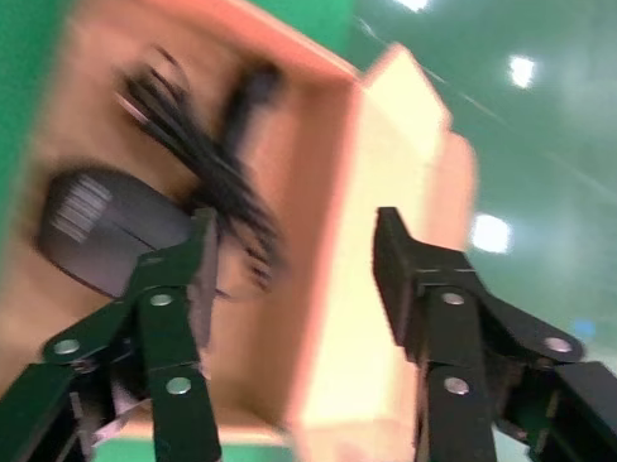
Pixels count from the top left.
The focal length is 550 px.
Prompt: Is it the case that the point at column 28, row 431 lies farther from the camera than the point at column 17, row 76? True or false?
Response: False.

Prompt: camera to the point at column 77, row 398 distance pls
In cm, please.
Response: 9.7

Prompt: I wonder if the point at column 302, row 254 is further away from the camera than the point at column 537, row 420. True or false?
Response: True.

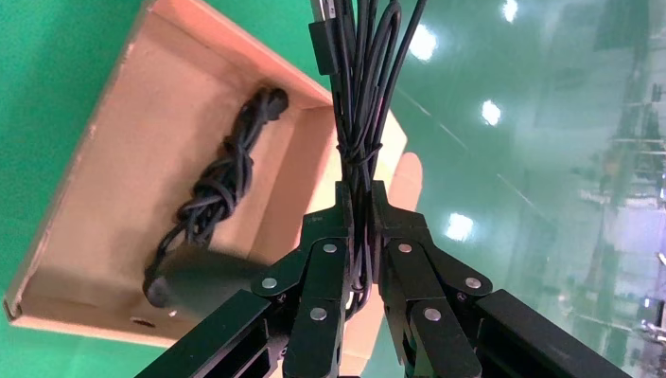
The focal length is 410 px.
Prompt: Is it the case that the point at column 97, row 331 lies farther from the camera than the point at column 387, row 243? True or false?
Response: True.

Prompt: camera to the point at column 264, row 15 distance pls
In cm, please.
Response: 38.3

Prompt: I wonder if the point at column 146, row 198 is further away from the camera than the point at column 12, row 315. True or false?
Response: True.

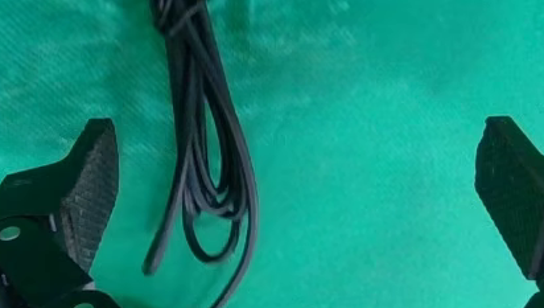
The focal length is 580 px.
Prompt: Is it the case that the point at column 345, row 222 lies farther from the camera than the point at column 211, row 89? True or false?
Response: True.

Prompt: camera to the point at column 468, row 131 distance pls
In cm, please.
Response: 19.5

Prompt: I wonder if the point at column 38, row 175 is further away from the camera than the point at column 340, row 210. True or false?
Response: False.

